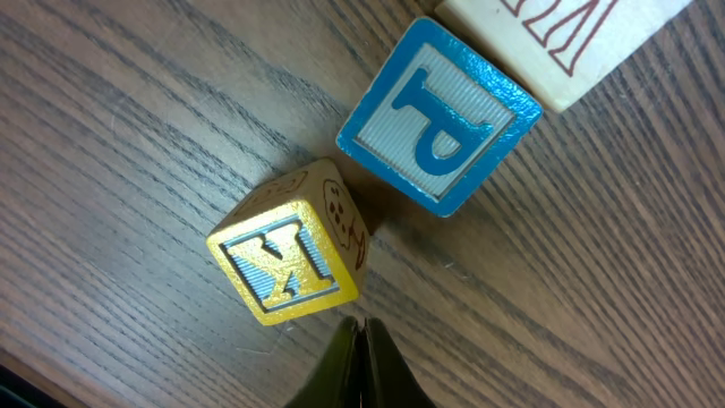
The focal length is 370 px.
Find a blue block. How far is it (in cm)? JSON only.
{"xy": [444, 115], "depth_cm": 7.1}
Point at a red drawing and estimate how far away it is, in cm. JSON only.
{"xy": [338, 203], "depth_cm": 9.7}
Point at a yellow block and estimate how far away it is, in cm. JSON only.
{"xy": [288, 243], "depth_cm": 8.6}
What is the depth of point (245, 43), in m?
0.098
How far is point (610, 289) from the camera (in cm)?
11.6
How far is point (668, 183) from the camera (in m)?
0.100
